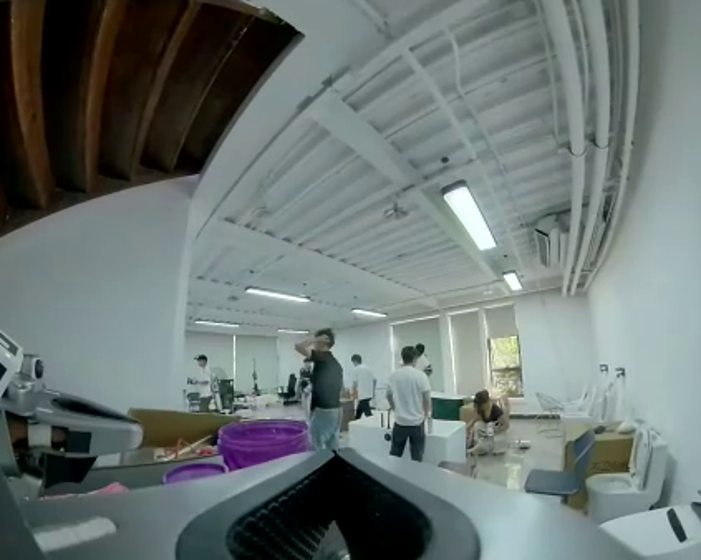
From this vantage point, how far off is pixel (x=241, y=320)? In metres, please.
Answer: approx. 4.17m
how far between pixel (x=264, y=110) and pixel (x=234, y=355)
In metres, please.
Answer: approx. 3.99m
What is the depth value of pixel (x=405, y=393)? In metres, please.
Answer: approx. 2.31m
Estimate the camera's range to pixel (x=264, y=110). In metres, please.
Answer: approx. 1.16m
